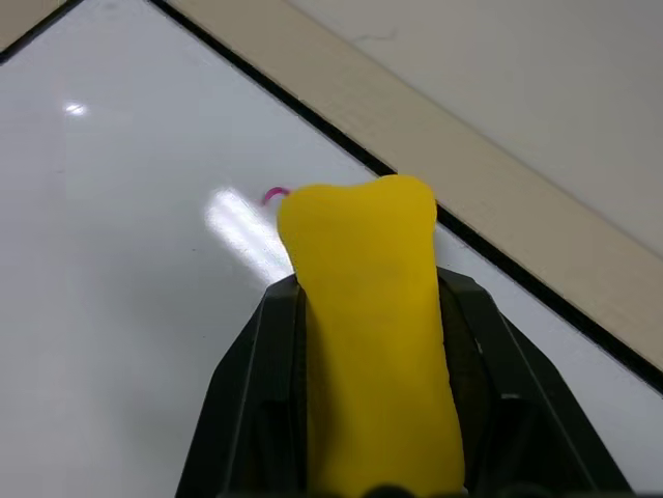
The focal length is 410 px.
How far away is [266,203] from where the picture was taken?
118mm

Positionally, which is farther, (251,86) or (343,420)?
(251,86)

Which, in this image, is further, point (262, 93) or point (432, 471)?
point (262, 93)

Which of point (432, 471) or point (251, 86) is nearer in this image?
point (432, 471)

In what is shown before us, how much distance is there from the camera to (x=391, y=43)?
0.136 metres

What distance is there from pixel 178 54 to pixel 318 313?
4.15 inches

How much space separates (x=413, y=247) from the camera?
0.090 meters

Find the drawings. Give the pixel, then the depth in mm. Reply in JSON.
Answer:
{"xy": [274, 193], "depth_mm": 119}

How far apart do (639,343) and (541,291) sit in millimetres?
25

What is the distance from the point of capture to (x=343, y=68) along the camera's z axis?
131 mm

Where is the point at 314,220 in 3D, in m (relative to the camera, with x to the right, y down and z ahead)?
(-0.003, -0.006, 0.092)

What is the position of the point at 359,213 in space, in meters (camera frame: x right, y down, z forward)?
(0.008, -0.008, 0.092)

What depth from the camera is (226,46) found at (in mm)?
136

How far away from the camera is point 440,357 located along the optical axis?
0.080 m

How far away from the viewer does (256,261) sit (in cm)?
11.5

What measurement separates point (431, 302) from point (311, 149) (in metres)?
0.061

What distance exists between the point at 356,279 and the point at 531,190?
6.4cm

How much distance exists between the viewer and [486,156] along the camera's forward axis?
0.392 ft
